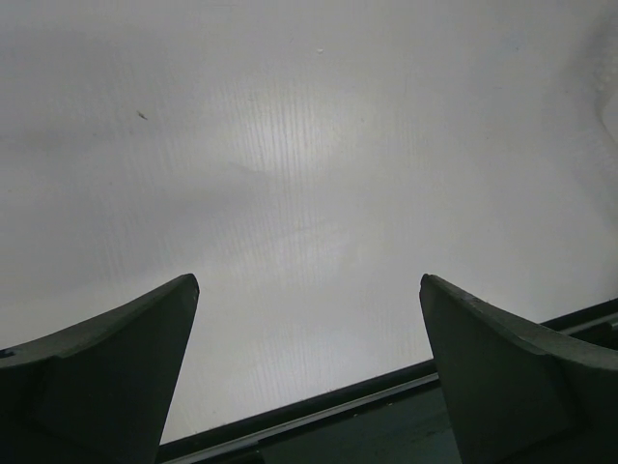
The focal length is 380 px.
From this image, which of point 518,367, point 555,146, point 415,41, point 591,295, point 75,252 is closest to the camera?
point 518,367

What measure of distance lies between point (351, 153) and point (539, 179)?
212 mm

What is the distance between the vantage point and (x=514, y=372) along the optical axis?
0.08 m

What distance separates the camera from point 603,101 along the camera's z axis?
0.38 metres

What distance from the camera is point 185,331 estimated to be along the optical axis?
0.450 ft

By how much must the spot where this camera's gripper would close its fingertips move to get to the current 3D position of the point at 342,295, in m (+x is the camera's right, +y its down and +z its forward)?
(0.030, 0.034, 0.192)

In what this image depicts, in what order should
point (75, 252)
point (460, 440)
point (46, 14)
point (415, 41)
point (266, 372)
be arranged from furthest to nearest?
point (266, 372) → point (415, 41) → point (75, 252) → point (46, 14) → point (460, 440)

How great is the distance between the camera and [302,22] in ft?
0.87

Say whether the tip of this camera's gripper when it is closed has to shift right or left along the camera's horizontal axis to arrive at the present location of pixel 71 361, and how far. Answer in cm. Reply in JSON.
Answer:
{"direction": "left", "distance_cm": 4.5}

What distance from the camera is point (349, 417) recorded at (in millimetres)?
387

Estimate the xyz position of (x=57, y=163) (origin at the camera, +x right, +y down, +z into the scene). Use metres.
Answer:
(-0.163, -0.048, 0.242)

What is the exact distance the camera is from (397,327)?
0.37 metres

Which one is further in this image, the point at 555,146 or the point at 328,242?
the point at 555,146

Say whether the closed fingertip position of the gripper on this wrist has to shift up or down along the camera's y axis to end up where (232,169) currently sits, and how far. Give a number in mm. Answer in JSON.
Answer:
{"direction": "up", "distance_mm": 67}

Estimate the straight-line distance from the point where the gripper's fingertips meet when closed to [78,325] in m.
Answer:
0.08

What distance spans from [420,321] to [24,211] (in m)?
0.34

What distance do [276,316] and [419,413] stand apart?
0.21 meters

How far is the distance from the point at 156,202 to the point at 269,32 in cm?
14.2

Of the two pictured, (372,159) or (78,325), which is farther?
(372,159)

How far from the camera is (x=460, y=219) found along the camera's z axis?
1.183ft

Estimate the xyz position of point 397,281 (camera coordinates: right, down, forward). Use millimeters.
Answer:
(81, 41, 357)

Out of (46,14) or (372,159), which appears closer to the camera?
(46,14)

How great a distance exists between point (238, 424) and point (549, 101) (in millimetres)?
420

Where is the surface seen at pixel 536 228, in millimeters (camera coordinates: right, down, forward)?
(239, -10, 398)

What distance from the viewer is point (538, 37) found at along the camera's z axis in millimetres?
330

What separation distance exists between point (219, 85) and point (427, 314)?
20.7 centimetres

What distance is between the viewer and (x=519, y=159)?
0.36m
